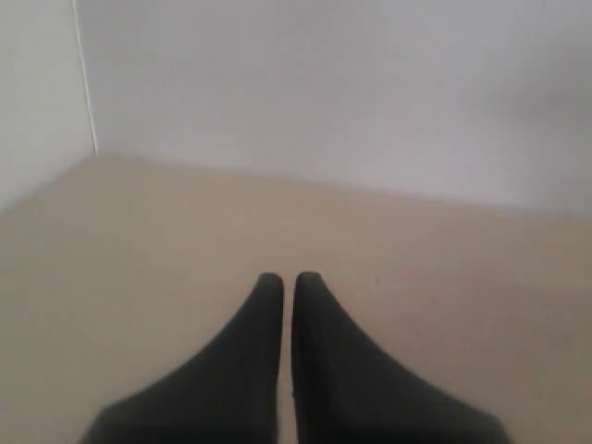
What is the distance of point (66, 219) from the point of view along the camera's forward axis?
0.590m

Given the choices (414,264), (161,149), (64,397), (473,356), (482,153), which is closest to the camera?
(64,397)

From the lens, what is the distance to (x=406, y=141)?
635 mm

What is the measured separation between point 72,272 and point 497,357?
1.408 feet

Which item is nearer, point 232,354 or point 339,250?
point 232,354

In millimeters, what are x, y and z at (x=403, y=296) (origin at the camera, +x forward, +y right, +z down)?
(476, 114, 99)

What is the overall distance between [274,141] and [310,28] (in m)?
0.166

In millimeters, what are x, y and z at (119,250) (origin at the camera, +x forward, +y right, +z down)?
(532, -203, 57)

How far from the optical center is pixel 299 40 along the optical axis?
599mm

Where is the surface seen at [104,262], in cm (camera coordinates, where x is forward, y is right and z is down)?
(51.0, -21.1, 6.8)

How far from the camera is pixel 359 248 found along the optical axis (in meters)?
0.559

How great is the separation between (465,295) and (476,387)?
4.95 inches

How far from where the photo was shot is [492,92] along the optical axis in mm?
582

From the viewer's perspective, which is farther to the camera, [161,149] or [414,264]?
[161,149]

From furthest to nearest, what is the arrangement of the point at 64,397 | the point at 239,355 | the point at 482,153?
the point at 482,153
the point at 64,397
the point at 239,355

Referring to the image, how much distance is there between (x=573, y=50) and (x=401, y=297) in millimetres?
360

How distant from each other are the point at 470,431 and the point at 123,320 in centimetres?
42.4

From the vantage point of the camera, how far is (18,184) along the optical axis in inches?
23.59

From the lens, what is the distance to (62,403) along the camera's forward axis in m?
0.341

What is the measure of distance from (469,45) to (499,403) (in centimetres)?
40.8

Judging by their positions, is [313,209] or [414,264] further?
[313,209]

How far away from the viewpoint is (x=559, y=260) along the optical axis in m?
0.555

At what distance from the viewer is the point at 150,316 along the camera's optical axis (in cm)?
43.2
